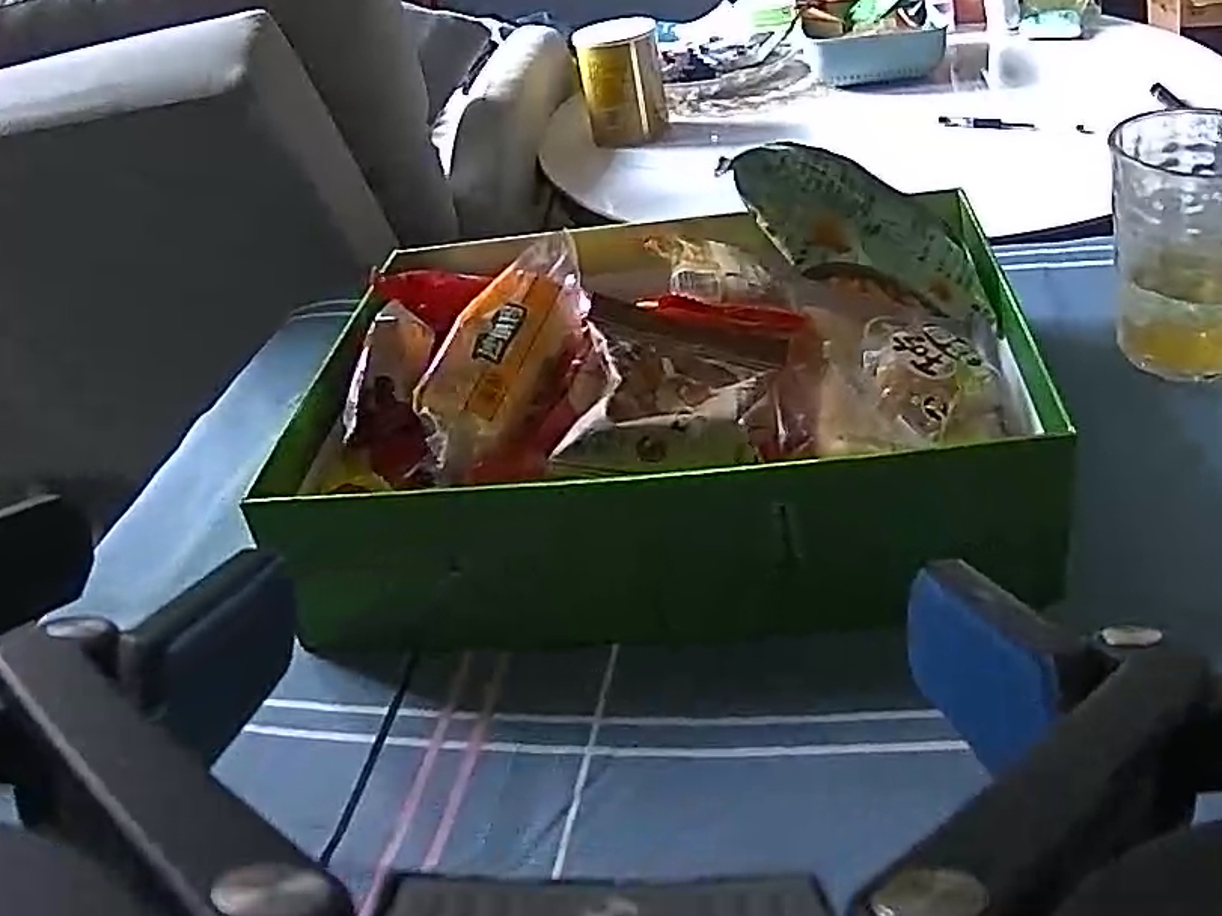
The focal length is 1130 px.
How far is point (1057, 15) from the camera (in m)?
1.248
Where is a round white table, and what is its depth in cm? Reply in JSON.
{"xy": [907, 124], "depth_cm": 105.2}
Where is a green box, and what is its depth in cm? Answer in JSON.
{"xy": [681, 546], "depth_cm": 34.6}
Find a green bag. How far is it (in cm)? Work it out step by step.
Position in the image: (870, 229)
Opposite edges: (734, 183), (974, 273)
Size in the image = sqrt((974 - 734)^2 + (273 - 183)^2) = 256 px
Physical size ≈ 10.3 cm
Depth = focal length * physical size / size in the image = 1130 * 10.3 / 256 = 45.5 cm
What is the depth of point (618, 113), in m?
1.124
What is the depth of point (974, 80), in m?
1.136
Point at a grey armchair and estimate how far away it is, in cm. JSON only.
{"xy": [94, 146], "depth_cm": 66.0}
